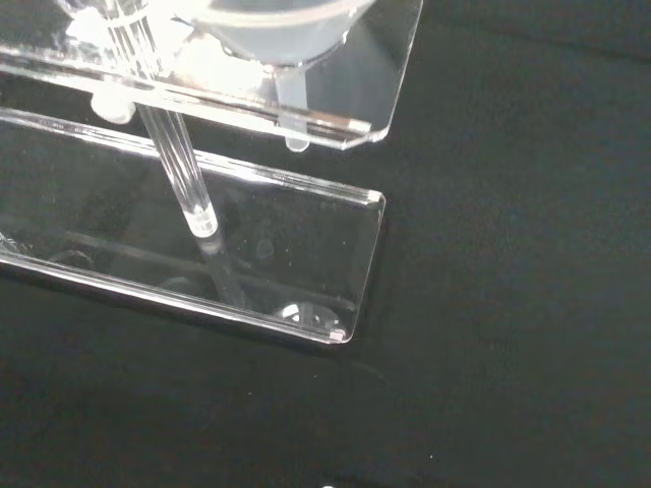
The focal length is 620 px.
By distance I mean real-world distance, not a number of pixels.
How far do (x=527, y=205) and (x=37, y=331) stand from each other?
0.952 feet

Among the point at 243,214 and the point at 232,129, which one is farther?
the point at 232,129

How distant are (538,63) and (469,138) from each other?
81 mm

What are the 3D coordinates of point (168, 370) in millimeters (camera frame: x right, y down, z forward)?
(-85, 67, 332)

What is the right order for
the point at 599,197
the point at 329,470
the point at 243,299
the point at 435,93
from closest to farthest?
the point at 329,470 → the point at 243,299 → the point at 599,197 → the point at 435,93

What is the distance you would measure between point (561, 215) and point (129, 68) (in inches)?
10.86

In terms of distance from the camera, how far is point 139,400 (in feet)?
1.067

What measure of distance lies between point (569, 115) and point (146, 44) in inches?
11.94

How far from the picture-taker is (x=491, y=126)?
0.404 metres

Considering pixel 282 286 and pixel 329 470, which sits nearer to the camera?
pixel 329 470

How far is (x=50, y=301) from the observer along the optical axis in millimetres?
348

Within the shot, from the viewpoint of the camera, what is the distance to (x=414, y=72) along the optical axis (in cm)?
42.1

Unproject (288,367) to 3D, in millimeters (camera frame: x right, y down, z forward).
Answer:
(-22, 66, 334)

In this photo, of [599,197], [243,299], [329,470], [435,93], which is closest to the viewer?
[329,470]

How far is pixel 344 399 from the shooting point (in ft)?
1.074

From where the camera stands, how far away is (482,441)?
32.0 centimetres

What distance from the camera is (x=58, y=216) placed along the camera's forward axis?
369 millimetres

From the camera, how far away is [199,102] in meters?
0.185

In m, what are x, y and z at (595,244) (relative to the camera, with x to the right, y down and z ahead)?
(0.157, 0.000, 0.369)

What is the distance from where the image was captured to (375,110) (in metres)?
0.179

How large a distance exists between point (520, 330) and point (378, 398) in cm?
8.8

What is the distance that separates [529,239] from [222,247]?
0.181 metres

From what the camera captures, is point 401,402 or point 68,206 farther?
point 68,206
